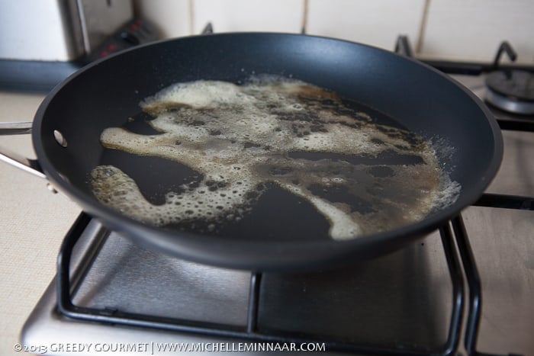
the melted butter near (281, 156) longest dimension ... 8 inches.
